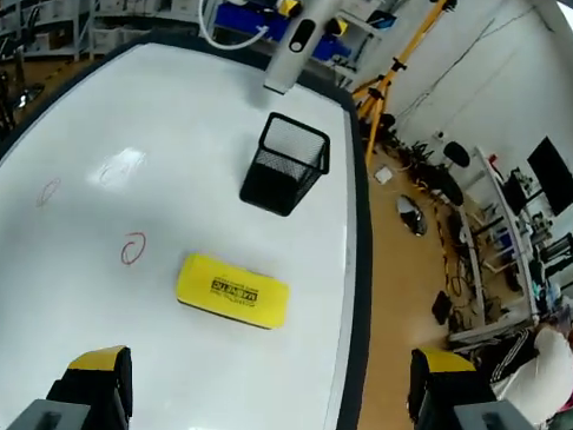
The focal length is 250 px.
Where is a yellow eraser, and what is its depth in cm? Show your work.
Position in the image: (222, 289)
Edges: (179, 274), (286, 309)
Apparent span = √((286 - 179)² + (309 - 274)²) = 113 px
Actual span ≈ 11.0 cm
Depth = focal length · actual span / apparent span = 250 · 11.0 / 113 = 24.3 cm
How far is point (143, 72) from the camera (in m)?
0.374
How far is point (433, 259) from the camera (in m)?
1.691
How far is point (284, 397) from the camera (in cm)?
22.8
